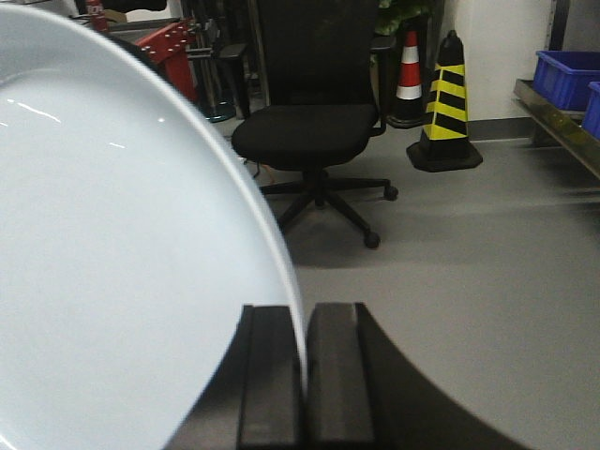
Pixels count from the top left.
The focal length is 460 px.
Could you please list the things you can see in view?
I can see a white round plate-like object, dark gripper fingers, a black office chair, a red and white traffic cone, a yellow and black striped cone, blue bins and some green leaves.
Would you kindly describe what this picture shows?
A large white round object, which looks like a plate, is held close to the camera by dark gripper fingers in a room with a grey floor and an office chair.
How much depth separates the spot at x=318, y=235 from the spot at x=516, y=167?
It's 0.38 metres deeper.
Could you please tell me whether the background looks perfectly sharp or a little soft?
A little soft and grainy.
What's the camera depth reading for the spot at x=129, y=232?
Looks like 0.15 metres.
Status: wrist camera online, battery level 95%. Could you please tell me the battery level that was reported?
95%
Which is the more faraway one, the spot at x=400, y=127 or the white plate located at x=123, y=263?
The spot at x=400, y=127 lies farther out.
